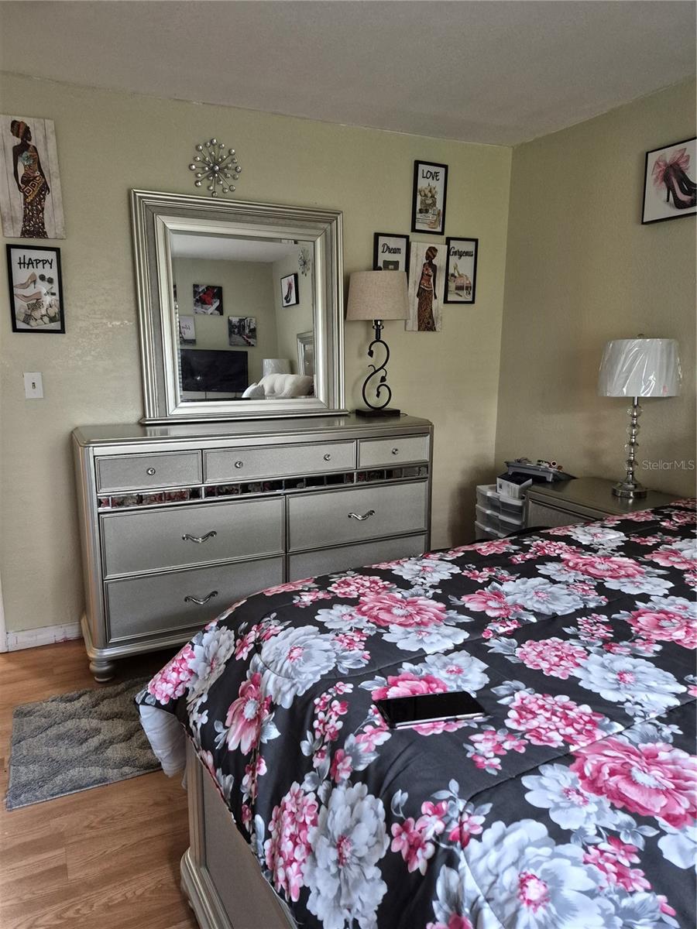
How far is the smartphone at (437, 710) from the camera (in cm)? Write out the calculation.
Edge pixels: (381, 716), (480, 704)
True size across the view ≈ 16.7 cm
Size in the image = √((480 − 381)² + (716 − 704)²) = 100 px
Focal length ≈ 620 px
Depth = focal length × true size ÷ size in the image = 620 × 16.7 ÷ 100 = 103.5 cm
